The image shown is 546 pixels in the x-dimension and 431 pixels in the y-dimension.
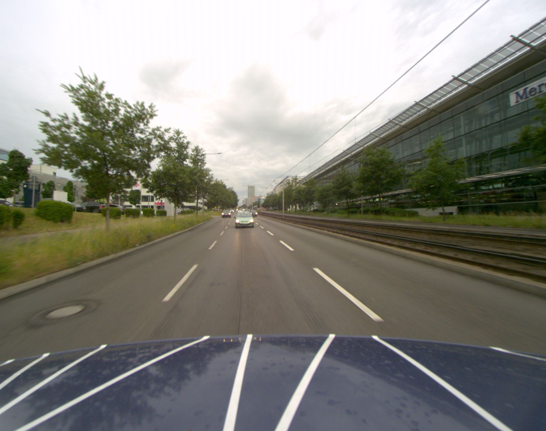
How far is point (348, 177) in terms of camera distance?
53538 millimetres

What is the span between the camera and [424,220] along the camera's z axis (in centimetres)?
3149

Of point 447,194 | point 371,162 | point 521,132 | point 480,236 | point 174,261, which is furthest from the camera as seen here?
point 371,162

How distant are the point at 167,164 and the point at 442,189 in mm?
30144

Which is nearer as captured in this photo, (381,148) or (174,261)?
(174,261)

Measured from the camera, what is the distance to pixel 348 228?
20.0m

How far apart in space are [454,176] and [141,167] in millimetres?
31811

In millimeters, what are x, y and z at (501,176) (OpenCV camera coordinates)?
(30988, -5339, 36613)

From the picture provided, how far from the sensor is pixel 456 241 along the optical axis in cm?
1121

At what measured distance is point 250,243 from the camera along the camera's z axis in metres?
12.2

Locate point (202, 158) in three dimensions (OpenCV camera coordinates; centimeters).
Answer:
(-1089, -861, 3588)

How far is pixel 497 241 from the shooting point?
11.4 meters

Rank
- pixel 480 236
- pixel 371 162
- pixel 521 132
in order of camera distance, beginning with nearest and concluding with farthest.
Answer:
pixel 480 236
pixel 521 132
pixel 371 162

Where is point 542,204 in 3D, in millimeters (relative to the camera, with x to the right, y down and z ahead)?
(31815, -1304, 32383)

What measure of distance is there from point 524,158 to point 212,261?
25.5 m

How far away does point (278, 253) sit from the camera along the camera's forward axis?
9523 millimetres

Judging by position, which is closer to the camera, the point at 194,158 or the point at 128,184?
the point at 128,184

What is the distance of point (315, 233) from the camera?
54.5 ft

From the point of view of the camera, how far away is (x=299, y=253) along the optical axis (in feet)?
31.0

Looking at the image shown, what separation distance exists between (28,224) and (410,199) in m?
60.1

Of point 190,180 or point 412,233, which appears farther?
point 190,180

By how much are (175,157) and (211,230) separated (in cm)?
861

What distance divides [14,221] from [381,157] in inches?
1639
